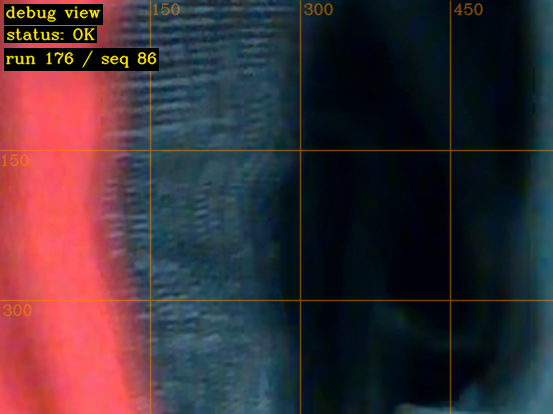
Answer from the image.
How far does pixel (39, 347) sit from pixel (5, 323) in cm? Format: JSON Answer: {"answer_cm": 0.5}
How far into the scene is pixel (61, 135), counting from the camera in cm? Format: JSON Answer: {"answer_cm": 8.5}
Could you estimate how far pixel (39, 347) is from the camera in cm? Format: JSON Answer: {"answer_cm": 8.3}
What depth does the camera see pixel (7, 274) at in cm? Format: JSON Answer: {"answer_cm": 8.2}
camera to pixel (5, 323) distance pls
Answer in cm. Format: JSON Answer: {"answer_cm": 8.1}
